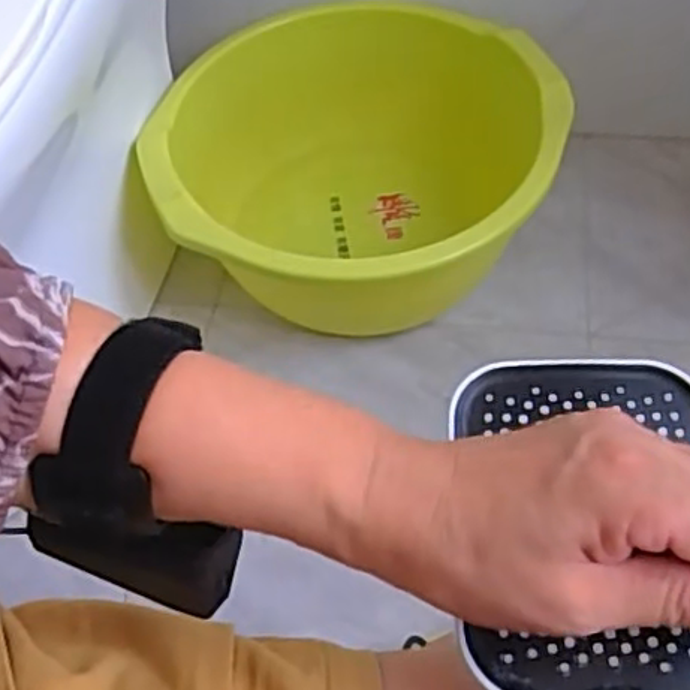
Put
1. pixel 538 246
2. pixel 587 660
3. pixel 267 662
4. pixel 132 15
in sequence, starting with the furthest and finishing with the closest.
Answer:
pixel 538 246 > pixel 132 15 > pixel 267 662 > pixel 587 660

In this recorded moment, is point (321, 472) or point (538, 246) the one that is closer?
point (321, 472)

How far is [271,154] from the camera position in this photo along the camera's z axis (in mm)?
1073

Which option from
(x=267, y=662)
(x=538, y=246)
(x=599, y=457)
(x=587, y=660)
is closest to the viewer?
(x=599, y=457)

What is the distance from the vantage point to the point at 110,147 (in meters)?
0.808

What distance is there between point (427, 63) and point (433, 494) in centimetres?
82.9

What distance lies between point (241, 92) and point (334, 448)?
85.6 centimetres

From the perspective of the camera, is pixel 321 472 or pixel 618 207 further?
pixel 618 207

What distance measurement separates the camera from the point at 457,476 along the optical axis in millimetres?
255

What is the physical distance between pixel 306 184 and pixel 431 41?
0.227 metres

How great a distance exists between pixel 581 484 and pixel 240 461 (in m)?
0.096

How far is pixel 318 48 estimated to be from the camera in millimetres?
1009

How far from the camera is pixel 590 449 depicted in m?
0.240

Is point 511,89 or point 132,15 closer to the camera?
point 132,15

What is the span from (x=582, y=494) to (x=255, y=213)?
0.878 meters

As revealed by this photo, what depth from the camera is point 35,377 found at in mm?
253

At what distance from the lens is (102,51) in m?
0.745

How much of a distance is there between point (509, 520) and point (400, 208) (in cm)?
80.7

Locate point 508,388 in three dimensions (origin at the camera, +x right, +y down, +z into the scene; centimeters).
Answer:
(6.1, 1.6, 33.1)

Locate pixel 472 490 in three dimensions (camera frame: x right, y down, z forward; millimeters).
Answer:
(36, 41, 251)

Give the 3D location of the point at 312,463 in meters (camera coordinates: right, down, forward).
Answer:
(-0.009, 0.034, 0.259)

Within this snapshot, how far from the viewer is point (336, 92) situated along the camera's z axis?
1.034 metres

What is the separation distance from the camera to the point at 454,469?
25.7 cm
